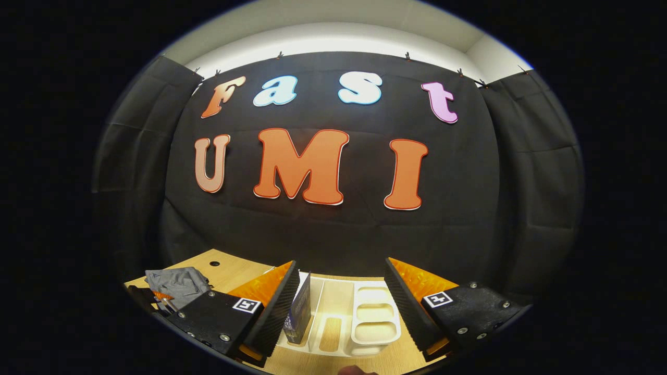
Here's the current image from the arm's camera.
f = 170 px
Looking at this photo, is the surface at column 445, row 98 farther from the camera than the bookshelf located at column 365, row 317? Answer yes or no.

Yes.

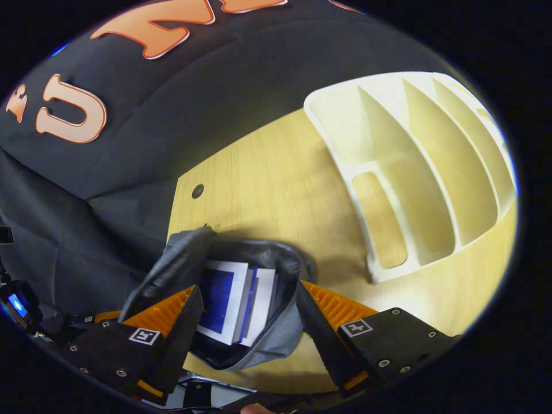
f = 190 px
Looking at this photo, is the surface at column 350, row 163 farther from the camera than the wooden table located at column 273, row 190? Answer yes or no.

No.

